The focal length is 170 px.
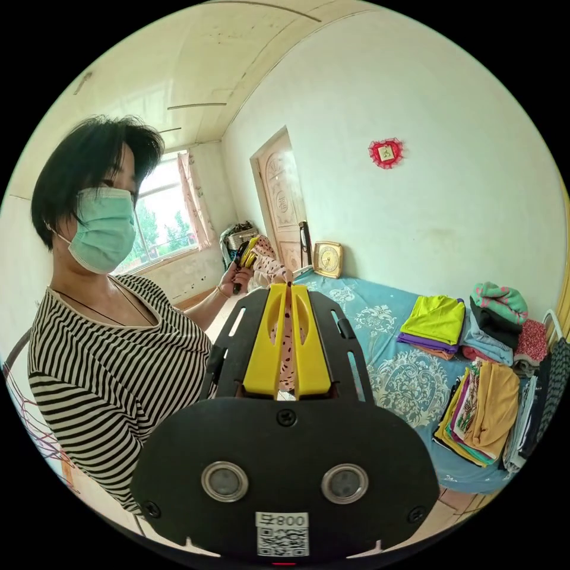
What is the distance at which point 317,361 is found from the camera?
0.226 ft

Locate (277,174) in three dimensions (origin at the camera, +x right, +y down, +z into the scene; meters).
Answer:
(-0.146, -1.723, 2.119)

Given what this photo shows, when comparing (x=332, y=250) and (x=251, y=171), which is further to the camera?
(x=251, y=171)

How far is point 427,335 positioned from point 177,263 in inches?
166.70

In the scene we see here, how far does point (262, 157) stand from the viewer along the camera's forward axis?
2.211 metres

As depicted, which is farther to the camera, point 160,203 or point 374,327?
point 160,203

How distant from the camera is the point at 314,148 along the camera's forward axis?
1.376m

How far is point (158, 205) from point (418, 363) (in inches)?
186.36

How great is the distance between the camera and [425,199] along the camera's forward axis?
0.849 meters

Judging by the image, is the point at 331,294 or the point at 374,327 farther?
the point at 331,294

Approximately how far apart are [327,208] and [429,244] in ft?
3.544

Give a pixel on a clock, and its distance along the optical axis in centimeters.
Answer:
(328, 259), 180.9 centimeters

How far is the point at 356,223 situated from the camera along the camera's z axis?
1.435m

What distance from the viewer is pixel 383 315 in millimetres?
1066

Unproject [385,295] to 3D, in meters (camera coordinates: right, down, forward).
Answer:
(0.824, 0.044, 1.264)

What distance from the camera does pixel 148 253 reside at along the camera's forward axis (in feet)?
9.740

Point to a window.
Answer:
(160, 219)

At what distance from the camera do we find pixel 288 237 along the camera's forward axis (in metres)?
2.566

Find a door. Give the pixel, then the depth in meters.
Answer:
(282, 196), 2.256 meters

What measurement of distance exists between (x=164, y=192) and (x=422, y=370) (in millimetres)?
4816
